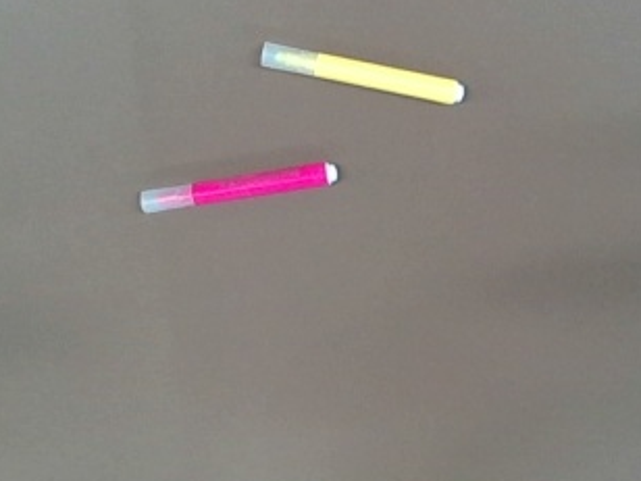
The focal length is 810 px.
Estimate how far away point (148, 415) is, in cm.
60.8
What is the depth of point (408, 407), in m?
0.61
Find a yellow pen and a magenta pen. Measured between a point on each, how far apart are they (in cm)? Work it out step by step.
Yellow pen: at (359, 76), depth ≈ 52.5 cm
Magenta pen: at (238, 188), depth ≈ 55.0 cm
Gap across the image ≈ 10.9 cm
Depth gap = 55.0 - 52.5 = 2.5 cm
Distance = sqrt(gap across the image^2 + depth gap^2) = sqrt(10.9^2 + 2.5^2) = 11.2 cm
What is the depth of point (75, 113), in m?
0.53
